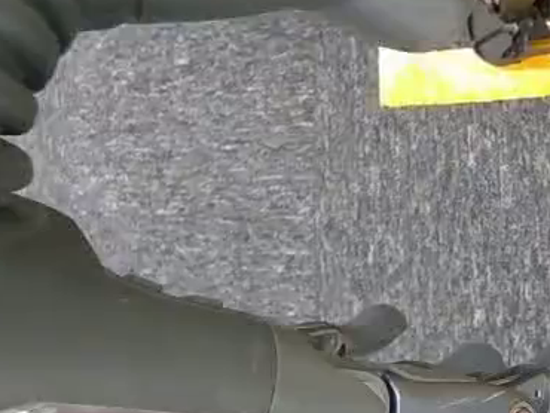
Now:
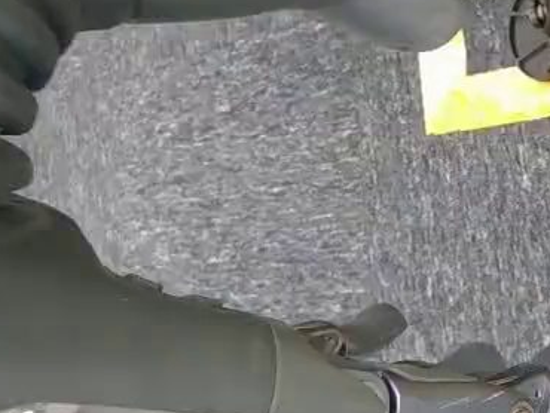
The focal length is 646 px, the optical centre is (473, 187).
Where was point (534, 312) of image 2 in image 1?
[468, 287]
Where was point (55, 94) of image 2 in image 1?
hidden
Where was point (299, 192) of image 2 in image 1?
[251, 151]
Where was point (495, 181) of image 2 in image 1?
[442, 158]
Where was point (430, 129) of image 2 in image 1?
[384, 101]
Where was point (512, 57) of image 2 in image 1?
[467, 38]
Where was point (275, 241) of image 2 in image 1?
[224, 198]
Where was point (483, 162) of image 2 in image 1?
[432, 138]
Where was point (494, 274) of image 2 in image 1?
[433, 247]
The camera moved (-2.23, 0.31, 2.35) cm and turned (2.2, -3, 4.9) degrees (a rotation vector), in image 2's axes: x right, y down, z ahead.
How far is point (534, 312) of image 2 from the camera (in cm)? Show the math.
In image 1: (468, 287)
Lens distortion: small
Corrected for the turn = (468, 287) rotated by (-2.2, 3, -4.9) degrees = (512, 311)
Shift in x = 512 - 534 = -22 px
Pixels from centre = 512 - 473 = 39 px
Depth = (focal length × move right - pixels from centre × move ahead) / shift = (646 × (-2.23) - 39 × 2.35) / (-22) = (-1440.58 - 91.65) / (-22) = -1532.23 / (-22) = 69.6 cm
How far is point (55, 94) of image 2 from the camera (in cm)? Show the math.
In image 1: hidden, so can't triangulate
Estimated depth ≈ 112.6 cm
